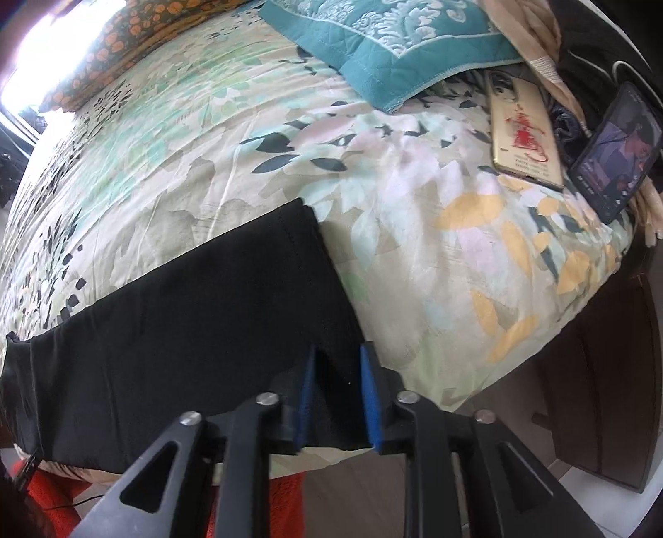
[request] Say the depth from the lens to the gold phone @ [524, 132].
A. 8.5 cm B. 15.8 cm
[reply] B
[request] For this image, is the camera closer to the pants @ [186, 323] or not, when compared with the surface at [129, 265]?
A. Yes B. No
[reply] A
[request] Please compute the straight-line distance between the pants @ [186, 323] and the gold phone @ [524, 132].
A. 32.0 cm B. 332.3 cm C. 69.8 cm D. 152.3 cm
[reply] A
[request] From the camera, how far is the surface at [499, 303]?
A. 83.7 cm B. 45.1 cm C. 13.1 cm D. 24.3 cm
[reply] C
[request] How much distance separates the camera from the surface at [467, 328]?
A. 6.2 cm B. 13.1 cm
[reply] B
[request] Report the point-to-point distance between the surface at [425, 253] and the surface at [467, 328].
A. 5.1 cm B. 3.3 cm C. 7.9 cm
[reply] A
